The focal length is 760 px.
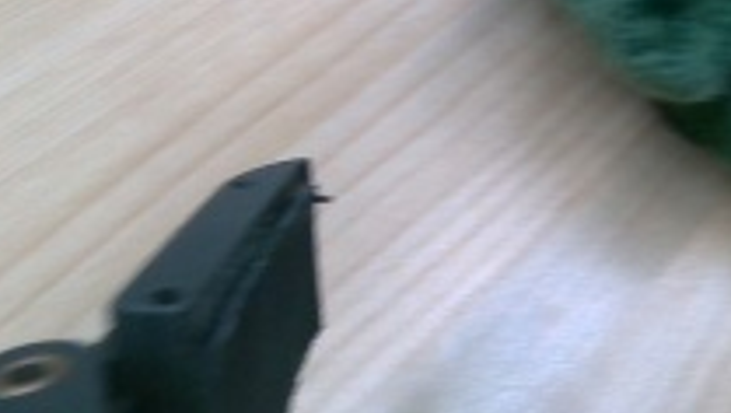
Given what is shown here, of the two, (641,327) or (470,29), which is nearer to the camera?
(641,327)

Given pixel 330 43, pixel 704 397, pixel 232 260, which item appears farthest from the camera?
pixel 330 43

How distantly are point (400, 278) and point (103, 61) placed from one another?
3.73 inches

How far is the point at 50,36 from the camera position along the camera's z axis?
201 millimetres

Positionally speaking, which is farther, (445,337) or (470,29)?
(470,29)

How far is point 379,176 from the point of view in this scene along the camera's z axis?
16.5cm

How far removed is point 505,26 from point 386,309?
0.242ft

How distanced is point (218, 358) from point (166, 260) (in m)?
0.01

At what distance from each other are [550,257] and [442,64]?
5.4cm

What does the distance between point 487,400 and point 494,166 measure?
0.05 m

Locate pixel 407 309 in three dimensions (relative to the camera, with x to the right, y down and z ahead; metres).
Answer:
(0.009, 0.020, 0.150)

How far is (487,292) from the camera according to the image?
0.15 meters

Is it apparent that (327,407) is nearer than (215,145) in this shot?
Yes

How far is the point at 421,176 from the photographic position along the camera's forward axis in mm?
163

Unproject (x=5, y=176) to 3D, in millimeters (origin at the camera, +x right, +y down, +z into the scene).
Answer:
(-79, -7, 183)

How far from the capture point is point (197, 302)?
0.07 m

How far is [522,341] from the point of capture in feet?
0.47

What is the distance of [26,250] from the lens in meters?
0.17

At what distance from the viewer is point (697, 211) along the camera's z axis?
0.15 m

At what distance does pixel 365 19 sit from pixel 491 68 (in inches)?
1.36

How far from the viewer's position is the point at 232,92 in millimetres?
182

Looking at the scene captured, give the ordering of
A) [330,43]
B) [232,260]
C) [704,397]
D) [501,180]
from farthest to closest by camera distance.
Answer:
[330,43] > [501,180] > [704,397] > [232,260]

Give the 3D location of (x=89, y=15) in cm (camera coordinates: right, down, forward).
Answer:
(-6.8, -4.8, 20.2)
